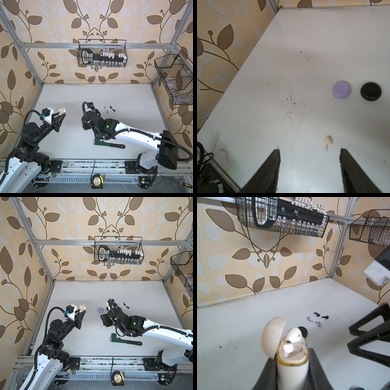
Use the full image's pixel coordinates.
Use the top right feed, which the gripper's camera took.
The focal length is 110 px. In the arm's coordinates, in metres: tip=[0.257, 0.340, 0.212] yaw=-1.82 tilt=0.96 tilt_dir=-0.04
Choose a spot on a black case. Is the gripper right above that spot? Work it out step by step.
Black case: pixel (370, 91)
Spot straight below the gripper: (331, 152)
Error right in the image ≈ 0.115 m
Error up in the image ≈ 0.132 m
Image right, in the arm's axes = (cos(yaw), sin(yaw)) = (cos(-1.82), sin(-1.82)) = (-0.247, -0.969)
Image up, in the arm's axes = (-sin(yaw), cos(yaw)) = (0.969, -0.247)
Move = error right × image right + error up × image up = 0.115 × (-0.247, -0.969) + 0.132 × (0.969, -0.247) = (0.100, -0.144) m
Goal = tip + move = (0.257, 0.340) + (0.100, -0.144) = (0.357, 0.196) m
Distance to move = √(0.100² + (-0.144)²) = 0.175 m
Lined up (within 0.02 m)? 0.175 ≥ 0.02, so no
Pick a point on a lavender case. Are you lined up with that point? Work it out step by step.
Lavender case: pixel (341, 89)
Spot straight below the gripper: (331, 152)
Error right in the image ≈ 0.044 m
Error up in the image ≈ 0.147 m
Image right, in the arm's axes = (cos(yaw), sin(yaw)) = (cos(-1.82), sin(-1.82)) = (-0.247, -0.969)
Image up, in the arm's axes = (-sin(yaw), cos(yaw)) = (0.969, -0.247)
Move = error right × image right + error up × image up = 0.044 × (-0.247, -0.969) + 0.147 × (0.969, -0.247) = (0.132, -0.079) m
Goal = tip + move = (0.257, 0.340) + (0.132, -0.079) = (0.389, 0.261) m
Distance to move = √(0.132² + (-0.079)²) = 0.154 m
Lined up (within 0.02 m)? 0.154 ≥ 0.02, so no
